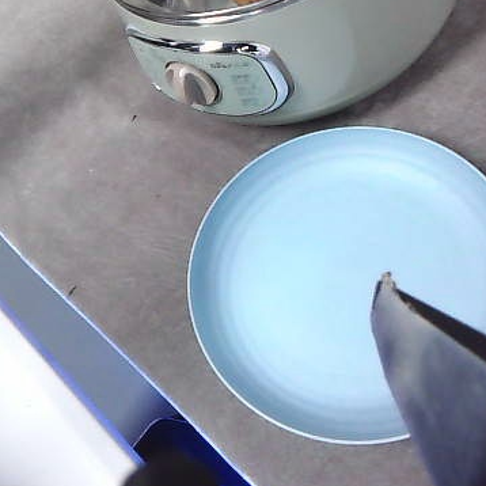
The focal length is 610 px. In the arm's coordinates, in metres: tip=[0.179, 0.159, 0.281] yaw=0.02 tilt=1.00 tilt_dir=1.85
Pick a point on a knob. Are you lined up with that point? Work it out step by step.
Knob: pixel (194, 88)
Going straight down, the gripper lands at: (335, 475)
Gap right in the picture ≈ -0.047 m
Gap up in the picture ≈ 0.226 m
Picture right, in the arm's axes = (cos(yaw), sin(yaw)) = (cos(0.02), sin(0.02)) = (1.000, 0.020)
Picture up, in the arm's axes = (-sin(yaw), cos(yaw)) = (-0.020, 1.000)
Move = gap right × picture right + gap up × picture up = -0.047 × (1.000, 0.020) + 0.226 × (-0.020, 1.000) = (-0.052, 0.225) m
New position = tip + move = (0.179, 0.159) + (-0.052, 0.225) = (0.127, 0.384) m
Length of the move = √((-0.052)² + 0.225²) = 0.231 m
Lined up (within 0.02 m)? 0.231 ≥ 0.02, so no
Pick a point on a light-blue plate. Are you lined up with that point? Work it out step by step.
Light-blue plate: pixel (342, 207)
Going straight down, the gripper lands at: (335, 475)
Gap right in the picture ≈ 0.030 m
Gap up in the picture ≈ 0.159 m
Picture right, in the arm's axes = (cos(yaw), sin(yaw)) = (cos(0.02), sin(0.02)) = (1.000, 0.020)
Picture up, in the arm's axes = (-sin(yaw), cos(yaw)) = (-0.020, 1.000)
Move = gap right × picture right + gap up × picture up = 0.030 × (1.000, 0.020) + 0.159 × (-0.020, 1.000) = (0.027, 0.160) m
New position = tip + move = (0.179, 0.159) + (0.027, 0.160) = (0.206, 0.319) m
Length of the move = √(0.027² + 0.160²) = 0.162 m
Lined up (within 0.02 m)? 0.162 ≥ 0.02, so no
